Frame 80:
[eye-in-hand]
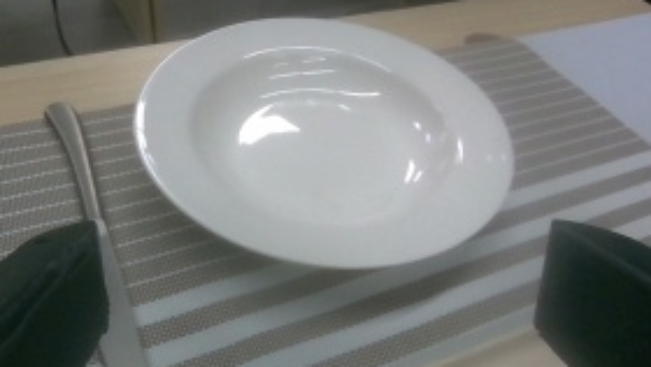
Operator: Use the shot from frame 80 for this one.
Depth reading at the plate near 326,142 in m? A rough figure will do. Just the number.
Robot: 0.31
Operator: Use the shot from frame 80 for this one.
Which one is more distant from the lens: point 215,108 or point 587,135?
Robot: point 587,135
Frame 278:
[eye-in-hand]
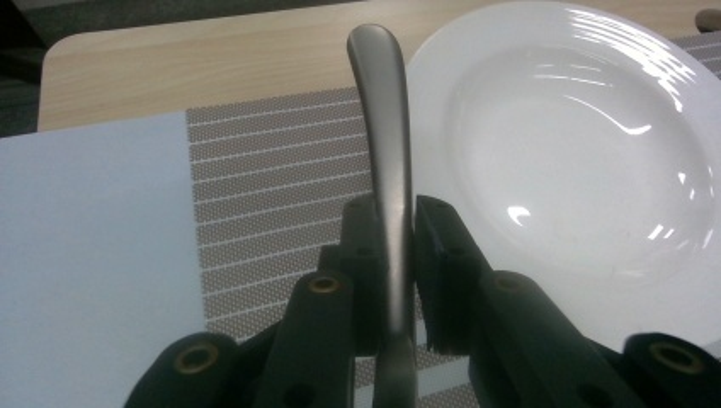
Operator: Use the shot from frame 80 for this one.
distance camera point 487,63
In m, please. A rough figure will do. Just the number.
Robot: 0.42
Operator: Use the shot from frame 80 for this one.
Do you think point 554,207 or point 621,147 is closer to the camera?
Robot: point 554,207
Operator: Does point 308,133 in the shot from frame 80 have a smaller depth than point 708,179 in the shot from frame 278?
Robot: nope
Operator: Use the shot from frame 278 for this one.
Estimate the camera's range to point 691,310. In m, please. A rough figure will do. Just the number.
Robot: 0.17
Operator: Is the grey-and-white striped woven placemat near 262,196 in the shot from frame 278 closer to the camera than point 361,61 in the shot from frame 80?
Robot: yep
